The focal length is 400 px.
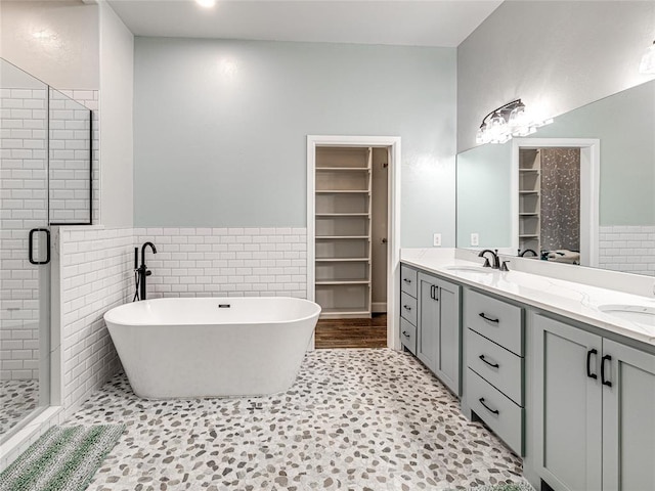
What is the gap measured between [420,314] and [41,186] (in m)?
2.86

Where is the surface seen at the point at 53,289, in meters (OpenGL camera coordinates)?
(-1.75, -0.28, -2.57)

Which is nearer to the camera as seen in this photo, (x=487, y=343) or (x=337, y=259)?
(x=487, y=343)

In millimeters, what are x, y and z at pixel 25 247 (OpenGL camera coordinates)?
(-1781, -9, -2367)

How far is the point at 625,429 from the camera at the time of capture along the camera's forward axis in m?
1.37

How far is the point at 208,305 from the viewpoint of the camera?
3584 mm

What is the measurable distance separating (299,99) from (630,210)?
111 inches

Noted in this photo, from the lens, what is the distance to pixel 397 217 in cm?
397

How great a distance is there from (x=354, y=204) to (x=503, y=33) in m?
2.79

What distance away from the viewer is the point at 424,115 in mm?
3982

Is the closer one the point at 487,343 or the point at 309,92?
the point at 487,343

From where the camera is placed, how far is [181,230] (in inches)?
148

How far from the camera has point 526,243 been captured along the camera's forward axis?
9.62ft

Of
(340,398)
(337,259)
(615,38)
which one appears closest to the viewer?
(615,38)

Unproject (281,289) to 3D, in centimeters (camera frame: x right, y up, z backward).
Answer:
(-44, -43, -389)

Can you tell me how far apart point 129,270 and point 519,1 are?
12.6 feet

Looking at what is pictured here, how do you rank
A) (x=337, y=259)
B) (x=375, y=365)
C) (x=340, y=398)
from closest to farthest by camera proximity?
(x=340, y=398) < (x=375, y=365) < (x=337, y=259)

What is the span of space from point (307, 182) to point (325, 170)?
163cm

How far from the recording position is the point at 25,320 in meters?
2.39

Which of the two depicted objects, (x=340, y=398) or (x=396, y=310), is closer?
(x=340, y=398)

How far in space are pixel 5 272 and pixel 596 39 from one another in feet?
11.8

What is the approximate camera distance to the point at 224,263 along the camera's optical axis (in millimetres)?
3824

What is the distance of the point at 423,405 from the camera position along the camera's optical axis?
109 inches
